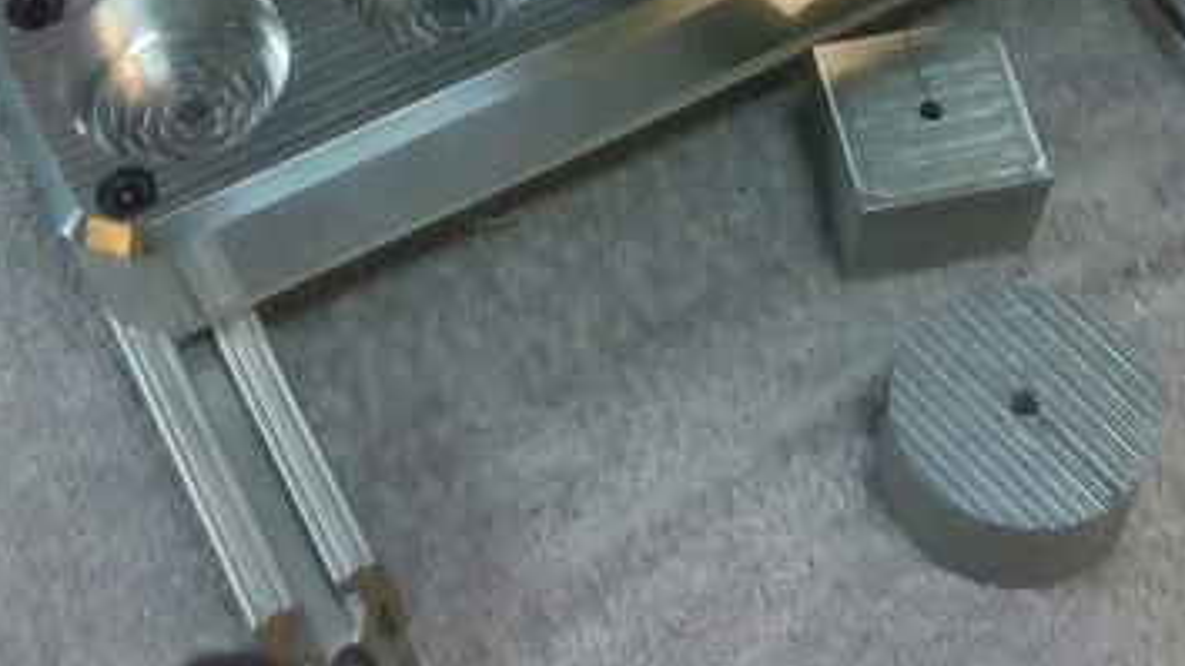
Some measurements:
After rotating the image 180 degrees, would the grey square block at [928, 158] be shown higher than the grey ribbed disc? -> no
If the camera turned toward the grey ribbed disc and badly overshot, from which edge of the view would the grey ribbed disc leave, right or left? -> left
